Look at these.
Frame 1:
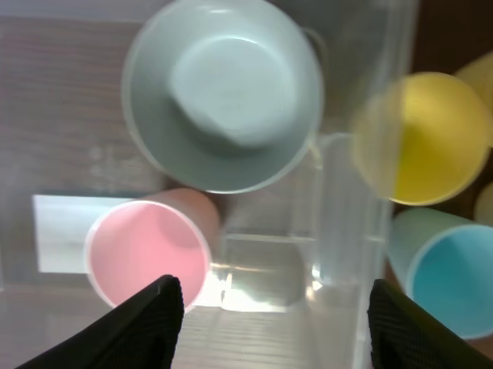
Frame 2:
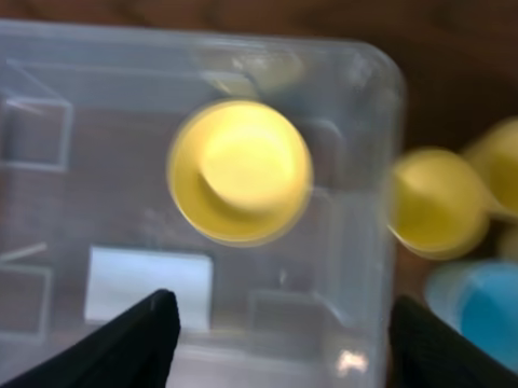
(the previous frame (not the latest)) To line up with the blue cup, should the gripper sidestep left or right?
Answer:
right
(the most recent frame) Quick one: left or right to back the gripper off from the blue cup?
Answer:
left
